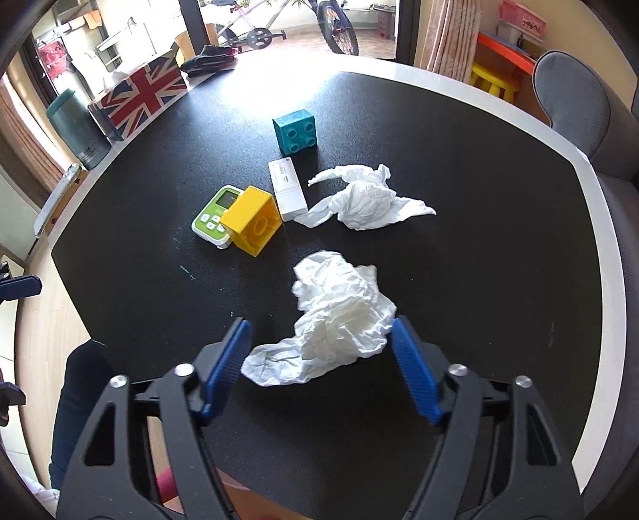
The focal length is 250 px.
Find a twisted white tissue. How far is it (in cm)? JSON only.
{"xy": [364, 200], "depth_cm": 14.2}
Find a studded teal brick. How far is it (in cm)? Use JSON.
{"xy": [296, 130], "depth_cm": 17.9}
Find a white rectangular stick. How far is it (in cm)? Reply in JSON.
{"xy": [286, 188], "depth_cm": 17.1}
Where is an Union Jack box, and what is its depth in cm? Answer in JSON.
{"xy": [140, 94], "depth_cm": 25.8}
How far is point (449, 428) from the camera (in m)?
0.047
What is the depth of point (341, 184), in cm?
18.2
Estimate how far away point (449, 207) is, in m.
0.167
